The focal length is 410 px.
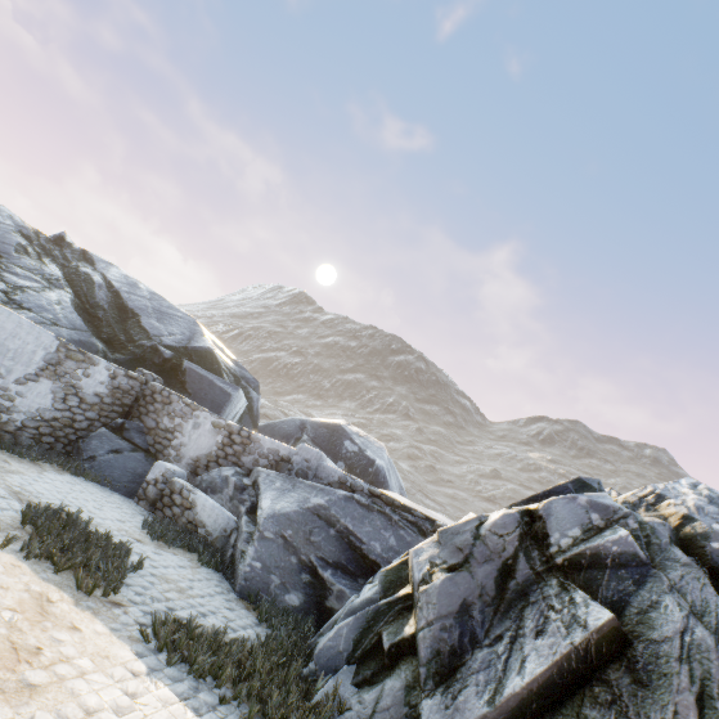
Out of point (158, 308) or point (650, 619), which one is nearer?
point (650, 619)

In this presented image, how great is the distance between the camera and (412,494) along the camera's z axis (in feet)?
136

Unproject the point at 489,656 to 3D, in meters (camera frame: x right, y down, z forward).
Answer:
(1.47, 3.40, 4.64)

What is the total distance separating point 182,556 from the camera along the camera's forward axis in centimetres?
836

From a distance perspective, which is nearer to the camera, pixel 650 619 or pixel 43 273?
pixel 650 619

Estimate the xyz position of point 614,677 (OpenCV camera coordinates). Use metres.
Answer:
(2.55, 3.20, 4.14)

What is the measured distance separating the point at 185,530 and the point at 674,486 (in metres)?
9.70

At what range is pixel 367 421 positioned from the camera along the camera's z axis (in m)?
71.9

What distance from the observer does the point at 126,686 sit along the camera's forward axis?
13.4 ft

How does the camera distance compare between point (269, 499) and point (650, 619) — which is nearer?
point (650, 619)

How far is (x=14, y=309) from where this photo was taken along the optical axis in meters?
12.4

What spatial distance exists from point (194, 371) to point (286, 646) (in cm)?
1157

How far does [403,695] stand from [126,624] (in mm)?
3576

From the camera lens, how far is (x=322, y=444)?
20.8 metres

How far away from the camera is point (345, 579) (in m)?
8.20

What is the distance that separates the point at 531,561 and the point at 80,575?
6.06 meters

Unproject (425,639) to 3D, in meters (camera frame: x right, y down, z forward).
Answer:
(0.79, 3.45, 4.98)

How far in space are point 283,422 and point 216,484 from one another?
11.6 m

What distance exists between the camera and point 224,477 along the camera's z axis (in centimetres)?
1063

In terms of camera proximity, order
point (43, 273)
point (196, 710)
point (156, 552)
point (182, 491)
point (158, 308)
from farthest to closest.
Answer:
point (158, 308)
point (43, 273)
point (182, 491)
point (156, 552)
point (196, 710)

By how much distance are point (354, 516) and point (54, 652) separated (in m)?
5.84

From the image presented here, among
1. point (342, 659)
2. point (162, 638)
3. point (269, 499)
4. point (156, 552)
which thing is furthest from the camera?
point (269, 499)

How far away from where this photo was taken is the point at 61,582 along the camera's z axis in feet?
17.5
